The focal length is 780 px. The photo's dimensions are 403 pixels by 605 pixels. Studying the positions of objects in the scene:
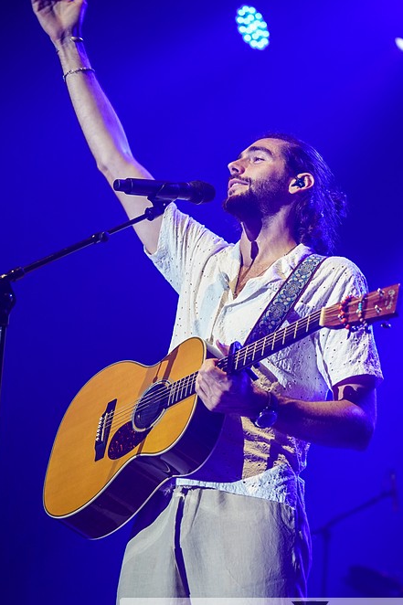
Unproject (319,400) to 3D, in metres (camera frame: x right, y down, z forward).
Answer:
(0.42, 0.35, 2.75)

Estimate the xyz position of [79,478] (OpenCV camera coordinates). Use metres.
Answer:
(-0.45, 0.65, 2.86)

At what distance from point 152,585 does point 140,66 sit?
3.93m

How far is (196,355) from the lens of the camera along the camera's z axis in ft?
8.61

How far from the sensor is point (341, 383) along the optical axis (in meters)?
2.63

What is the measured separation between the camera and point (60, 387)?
5042 mm

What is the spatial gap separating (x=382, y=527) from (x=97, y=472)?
3.10 m

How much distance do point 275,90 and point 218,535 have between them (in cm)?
367

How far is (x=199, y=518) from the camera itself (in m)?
2.51

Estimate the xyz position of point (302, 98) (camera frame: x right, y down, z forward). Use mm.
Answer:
(698, -1405, 5365)

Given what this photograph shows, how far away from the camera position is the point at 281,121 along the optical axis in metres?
5.27

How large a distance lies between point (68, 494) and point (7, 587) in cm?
226

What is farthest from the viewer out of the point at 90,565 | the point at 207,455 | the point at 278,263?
the point at 90,565

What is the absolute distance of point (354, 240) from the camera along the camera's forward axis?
536 cm

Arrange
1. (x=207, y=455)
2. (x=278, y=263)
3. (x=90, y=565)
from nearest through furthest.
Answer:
1. (x=207, y=455)
2. (x=278, y=263)
3. (x=90, y=565)

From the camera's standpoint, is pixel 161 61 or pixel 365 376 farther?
pixel 161 61

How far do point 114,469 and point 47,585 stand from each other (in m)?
2.55

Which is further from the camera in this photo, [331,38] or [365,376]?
[331,38]

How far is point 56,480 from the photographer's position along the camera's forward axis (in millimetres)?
2994

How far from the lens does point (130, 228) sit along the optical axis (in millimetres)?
5207

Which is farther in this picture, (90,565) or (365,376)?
(90,565)

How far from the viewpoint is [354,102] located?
538 cm

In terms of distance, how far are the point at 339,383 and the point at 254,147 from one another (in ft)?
4.35
